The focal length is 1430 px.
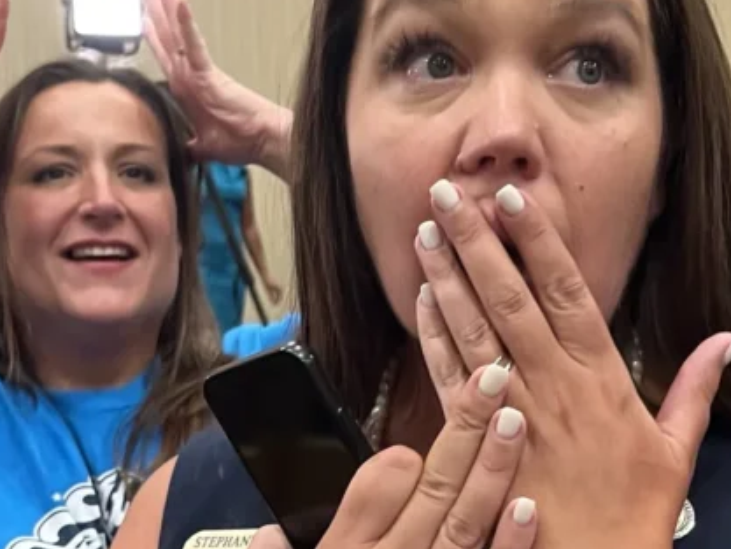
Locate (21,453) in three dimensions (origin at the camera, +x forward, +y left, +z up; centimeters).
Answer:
(143, 34, -18)

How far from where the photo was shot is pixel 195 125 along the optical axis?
5.74 ft

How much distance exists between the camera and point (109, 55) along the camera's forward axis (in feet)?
7.81

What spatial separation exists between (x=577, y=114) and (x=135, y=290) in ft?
2.62

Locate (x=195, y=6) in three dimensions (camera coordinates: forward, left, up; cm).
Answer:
(713, 82, 129)

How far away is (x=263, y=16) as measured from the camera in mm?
7329

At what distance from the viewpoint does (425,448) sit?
949 mm

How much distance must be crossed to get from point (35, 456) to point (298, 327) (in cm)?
49

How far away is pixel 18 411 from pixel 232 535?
0.61 metres

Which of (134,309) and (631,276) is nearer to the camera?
(631,276)

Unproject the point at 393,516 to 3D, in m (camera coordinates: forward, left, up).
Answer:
(0.74, -0.01, -0.13)

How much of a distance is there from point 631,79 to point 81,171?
845 millimetres

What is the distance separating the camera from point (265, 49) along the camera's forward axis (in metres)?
7.31

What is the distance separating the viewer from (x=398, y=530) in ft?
2.40

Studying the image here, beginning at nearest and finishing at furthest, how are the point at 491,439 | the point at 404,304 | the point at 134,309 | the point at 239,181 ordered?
the point at 491,439, the point at 404,304, the point at 134,309, the point at 239,181

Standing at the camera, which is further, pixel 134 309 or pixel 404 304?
pixel 134 309

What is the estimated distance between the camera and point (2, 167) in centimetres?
160

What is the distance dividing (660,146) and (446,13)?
0.15 m

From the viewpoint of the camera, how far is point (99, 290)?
59.4 inches

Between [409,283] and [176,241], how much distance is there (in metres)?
0.81

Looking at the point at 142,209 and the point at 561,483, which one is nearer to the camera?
the point at 561,483

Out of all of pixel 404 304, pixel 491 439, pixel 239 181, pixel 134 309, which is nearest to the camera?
pixel 491 439

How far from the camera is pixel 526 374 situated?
732mm
